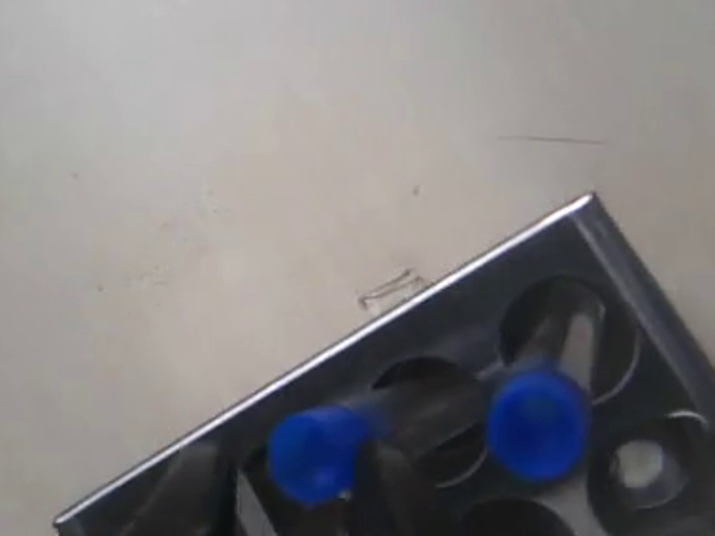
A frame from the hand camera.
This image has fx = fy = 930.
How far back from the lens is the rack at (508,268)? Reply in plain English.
Estimated at 151 millimeters.

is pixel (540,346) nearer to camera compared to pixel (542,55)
yes

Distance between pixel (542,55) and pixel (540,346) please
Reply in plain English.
Just about 112 millimeters.

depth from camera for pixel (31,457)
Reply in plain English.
I'd say 255 millimeters.

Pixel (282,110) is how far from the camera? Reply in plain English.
It's roughly 249 millimeters from the lens.

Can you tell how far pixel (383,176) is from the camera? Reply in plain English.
Maybe 243 millimeters.

